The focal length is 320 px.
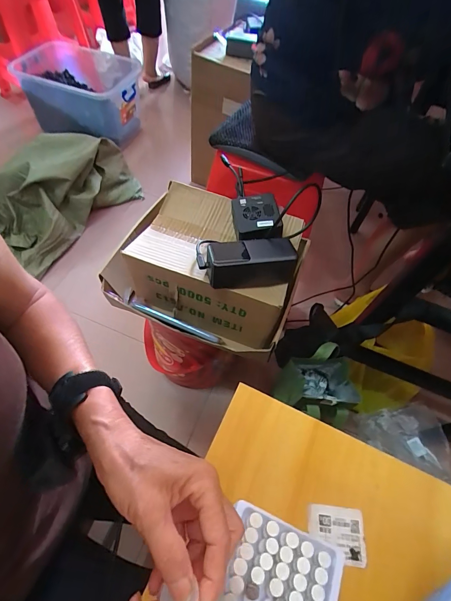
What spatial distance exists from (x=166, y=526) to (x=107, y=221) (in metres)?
1.123

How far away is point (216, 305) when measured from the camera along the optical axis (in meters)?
0.524

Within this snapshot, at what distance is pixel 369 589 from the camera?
31.5cm

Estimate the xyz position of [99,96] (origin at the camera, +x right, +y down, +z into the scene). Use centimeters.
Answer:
(-44.2, -71.9, 114.1)

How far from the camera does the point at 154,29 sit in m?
1.232

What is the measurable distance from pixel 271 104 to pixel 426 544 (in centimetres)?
70.0

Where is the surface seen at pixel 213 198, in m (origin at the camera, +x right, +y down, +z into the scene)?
(-0.021, -0.181, 0.578)

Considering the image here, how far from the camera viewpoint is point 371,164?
0.668 meters

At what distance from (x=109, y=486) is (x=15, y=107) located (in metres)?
1.773

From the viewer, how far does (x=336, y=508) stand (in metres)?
0.344

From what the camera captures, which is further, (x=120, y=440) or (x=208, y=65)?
(x=208, y=65)

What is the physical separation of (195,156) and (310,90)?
788mm

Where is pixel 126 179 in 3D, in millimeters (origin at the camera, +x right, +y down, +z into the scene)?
(-367, -446, 1198)

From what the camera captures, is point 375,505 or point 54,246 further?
point 54,246

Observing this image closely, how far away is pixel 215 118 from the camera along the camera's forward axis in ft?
3.183

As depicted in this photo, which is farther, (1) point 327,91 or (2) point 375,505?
(1) point 327,91

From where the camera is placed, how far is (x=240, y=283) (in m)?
0.488

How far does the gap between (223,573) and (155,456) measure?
0.263 ft

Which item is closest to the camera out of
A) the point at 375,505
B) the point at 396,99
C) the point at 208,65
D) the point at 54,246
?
the point at 375,505

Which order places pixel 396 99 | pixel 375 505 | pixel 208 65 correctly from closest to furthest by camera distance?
1. pixel 375 505
2. pixel 396 99
3. pixel 208 65

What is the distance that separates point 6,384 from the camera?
23.4 centimetres

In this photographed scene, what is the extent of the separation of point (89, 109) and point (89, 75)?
6.47 inches

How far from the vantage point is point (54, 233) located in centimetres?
100.9
